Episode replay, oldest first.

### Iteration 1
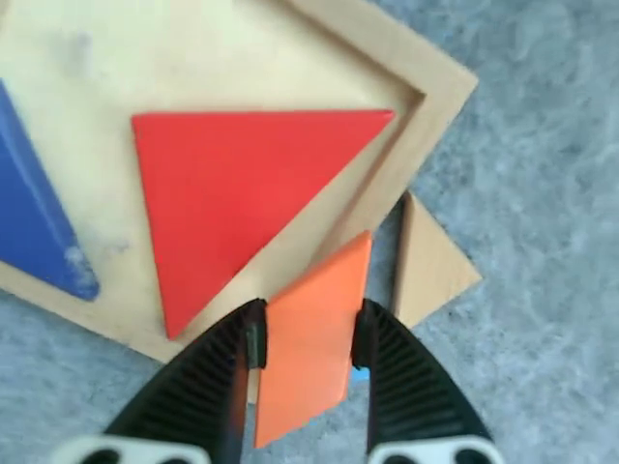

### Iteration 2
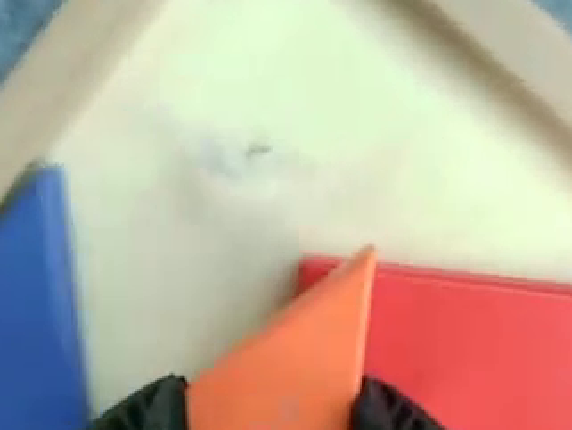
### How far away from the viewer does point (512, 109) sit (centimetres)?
12

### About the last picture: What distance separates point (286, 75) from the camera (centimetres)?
12

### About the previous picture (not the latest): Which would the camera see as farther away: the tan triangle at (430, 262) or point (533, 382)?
point (533, 382)

